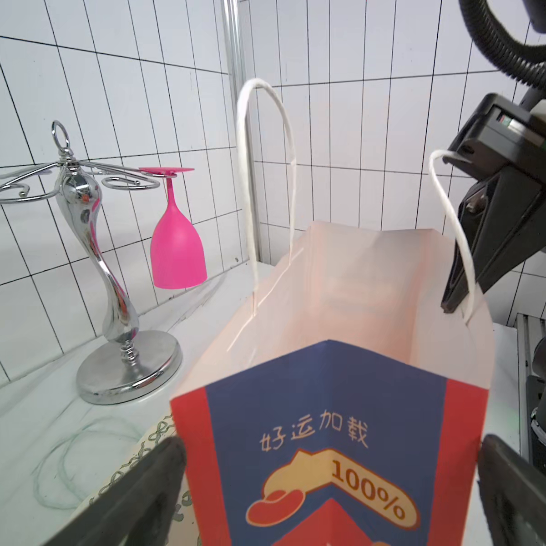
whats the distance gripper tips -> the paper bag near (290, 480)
16 mm
